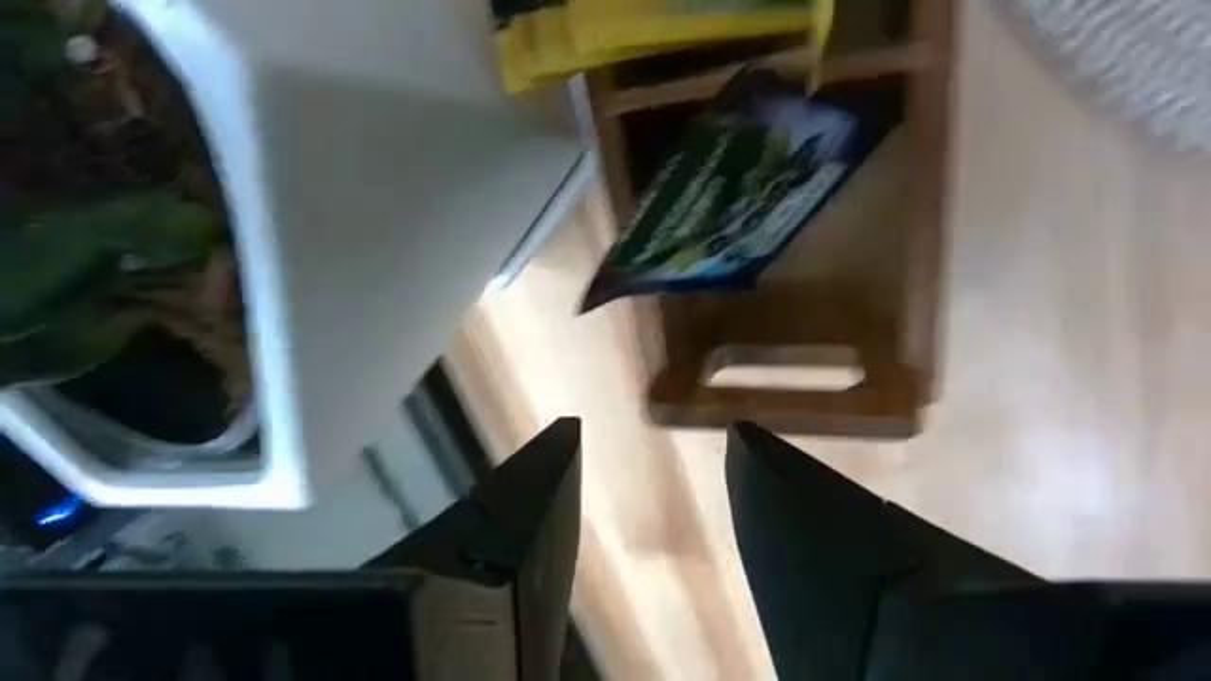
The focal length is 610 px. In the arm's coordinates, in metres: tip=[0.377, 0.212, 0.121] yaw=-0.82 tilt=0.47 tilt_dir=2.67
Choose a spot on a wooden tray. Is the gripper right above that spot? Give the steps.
Wooden tray: at (890, 284)
Spot straight below the gripper: (781, 268)
Error right in the image ≈ 0.031 m
Error up in the image ≈ 0.000 m
Image right, in the arm's axes = (cos(yaw), sin(yaw)) = (cos(-0.82), sin(-0.82)) = (0.682, -0.731)
Image up, in the arm's axes = (-sin(yaw), cos(yaw)) = (0.731, 0.682)
Move = error right × image right + error up × image up = 0.031 × (0.682, -0.731) + 0.000 × (0.731, 0.682) = (0.021, -0.023) m
Target = tip + move = (0.377, 0.212) + (0.021, -0.023) = (0.398, 0.189) m
Distance to move = √(0.021² + (-0.023)²) = 0.031 m
Lined up (within 0.02 m)? 0.031 ≥ 0.02, so no
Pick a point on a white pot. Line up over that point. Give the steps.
White pot: at (381, 227)
Spot straight below the gripper: (781, 268)
Error right in the image ≈ -0.050 m
Error up in the image ≈ 0.037 m
Image right, in the arm's axes = (cos(yaw), sin(yaw)) = (cos(-0.82), sin(-0.82)) = (0.682, -0.731)
Image up, in the arm's axes = (-sin(yaw), cos(yaw)) = (0.731, 0.682)
Move = error right × image right + error up × image up = -0.050 × (0.682, -0.731) + 0.037 × (0.731, 0.682) = (-0.007, 0.062) m
Target = tip + move = (0.377, 0.212) + (-0.007, 0.062) = (0.370, 0.274) m
Distance to move = √((-0.007)² + 0.062²) = 0.062 m
Lined up before moving (within 0.02 m)? 0.062 ≥ 0.02, so no
